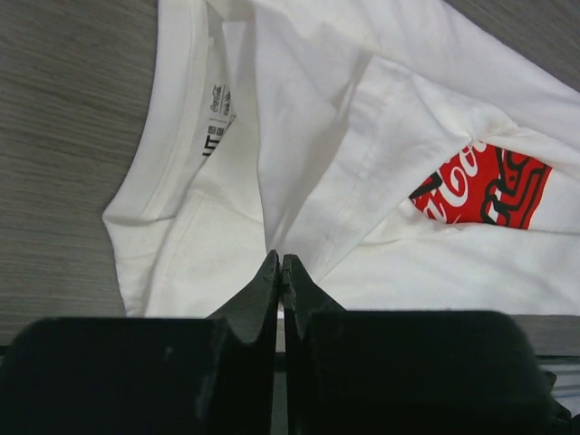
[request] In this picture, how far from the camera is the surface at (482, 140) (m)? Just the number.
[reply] 0.332
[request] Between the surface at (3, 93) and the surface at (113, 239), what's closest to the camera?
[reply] surface at (3, 93)
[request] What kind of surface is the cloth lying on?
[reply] A dark, wood-grained surface
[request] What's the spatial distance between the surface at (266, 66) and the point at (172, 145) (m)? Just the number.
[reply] 0.077
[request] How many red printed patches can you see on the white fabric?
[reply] You can see one red printed patch.
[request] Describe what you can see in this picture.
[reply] A crumpled white garment with a red printed patch of white and black lettering lies on a dark wood-grained surface, with your black gripper fingers in front of it.
